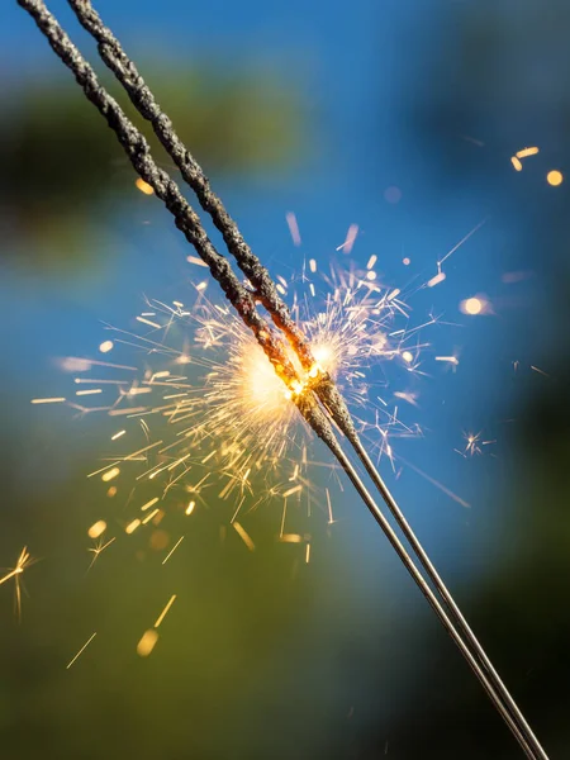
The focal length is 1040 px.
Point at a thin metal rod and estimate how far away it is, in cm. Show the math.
Location: (432, 598)
Edges: (326, 441), (533, 758)
Apparent size = sqrt((533 - 326)**2 + (758 - 441)**2) = 379 px
Physical size ~ 5.5 cm
Depth = focal length * physical size / apparent size = 1040 * 5.5 / 379 = 15.1 cm
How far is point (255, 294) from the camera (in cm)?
14.4
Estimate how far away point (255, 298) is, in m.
0.144
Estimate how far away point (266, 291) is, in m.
0.143
